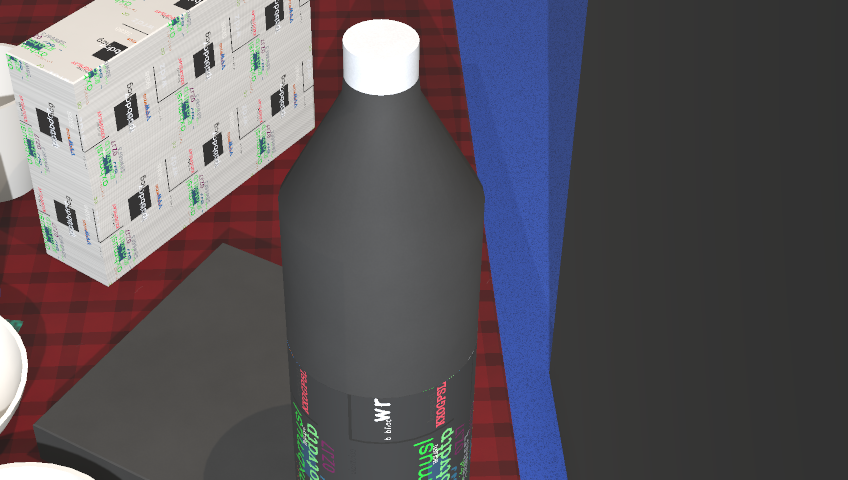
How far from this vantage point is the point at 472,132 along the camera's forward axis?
6.789 feet

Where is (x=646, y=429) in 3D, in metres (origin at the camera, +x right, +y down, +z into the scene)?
(0.180, 0.153, 1.149)

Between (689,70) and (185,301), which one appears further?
(689,70)

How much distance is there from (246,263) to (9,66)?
0.18 metres

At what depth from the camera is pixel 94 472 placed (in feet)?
2.53

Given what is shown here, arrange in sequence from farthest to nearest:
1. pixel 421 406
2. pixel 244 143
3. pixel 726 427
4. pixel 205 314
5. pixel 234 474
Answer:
1. pixel 244 143
2. pixel 726 427
3. pixel 205 314
4. pixel 234 474
5. pixel 421 406

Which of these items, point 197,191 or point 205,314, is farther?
point 197,191

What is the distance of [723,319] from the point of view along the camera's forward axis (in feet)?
2.97

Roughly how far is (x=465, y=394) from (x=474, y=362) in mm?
15

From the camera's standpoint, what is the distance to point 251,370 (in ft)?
2.65

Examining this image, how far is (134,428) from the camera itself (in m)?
0.77

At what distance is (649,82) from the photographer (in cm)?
110.4

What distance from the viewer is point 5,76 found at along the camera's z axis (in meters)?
0.97

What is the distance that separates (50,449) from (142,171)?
0.19m

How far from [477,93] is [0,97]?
122.6 cm

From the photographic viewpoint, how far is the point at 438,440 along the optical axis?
65.2cm

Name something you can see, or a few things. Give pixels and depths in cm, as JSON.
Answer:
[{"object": "box", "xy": [188, 386], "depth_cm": 79.7}]

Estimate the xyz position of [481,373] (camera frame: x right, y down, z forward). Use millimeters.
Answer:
(34, 80, 849)
